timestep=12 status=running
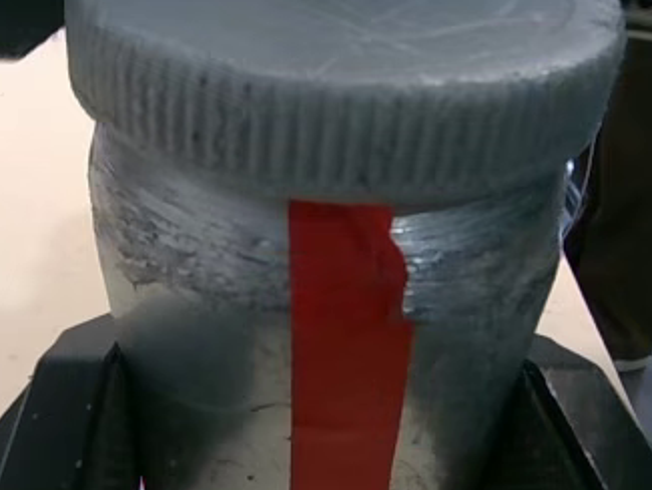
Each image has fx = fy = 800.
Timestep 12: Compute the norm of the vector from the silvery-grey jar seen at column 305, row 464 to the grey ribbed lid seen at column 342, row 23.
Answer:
approximately 37 millimetres
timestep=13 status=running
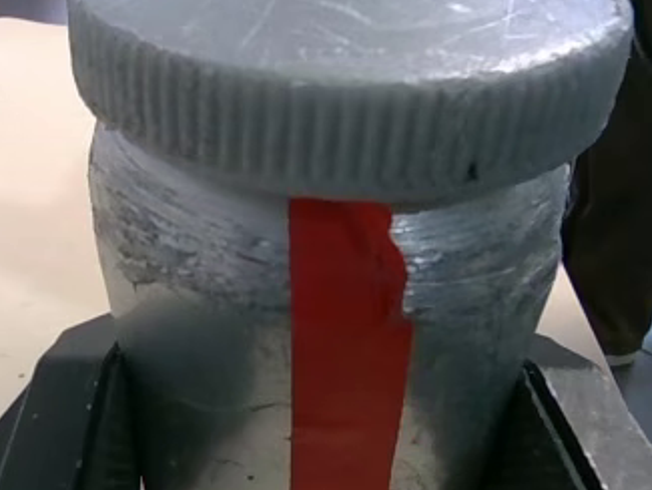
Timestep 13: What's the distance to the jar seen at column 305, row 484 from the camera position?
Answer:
approximately 70 millimetres
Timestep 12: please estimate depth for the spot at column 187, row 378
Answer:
approximately 68 millimetres
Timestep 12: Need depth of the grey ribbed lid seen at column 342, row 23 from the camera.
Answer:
approximately 63 millimetres
